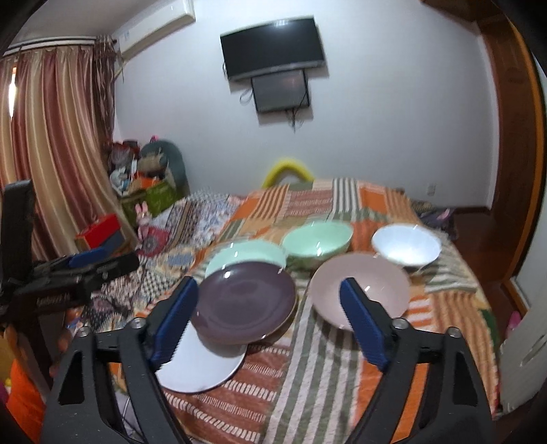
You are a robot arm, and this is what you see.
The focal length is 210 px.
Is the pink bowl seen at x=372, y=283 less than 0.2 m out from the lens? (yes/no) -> No.
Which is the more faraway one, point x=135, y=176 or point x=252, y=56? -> Point x=135, y=176.
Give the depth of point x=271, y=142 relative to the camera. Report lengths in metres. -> 1.56 m.
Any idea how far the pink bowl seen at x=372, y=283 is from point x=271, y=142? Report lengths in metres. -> 1.46 m.
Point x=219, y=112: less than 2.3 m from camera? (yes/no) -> Yes.
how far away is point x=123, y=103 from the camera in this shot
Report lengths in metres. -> 1.55 m.
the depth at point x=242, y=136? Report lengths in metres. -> 1.58 m.
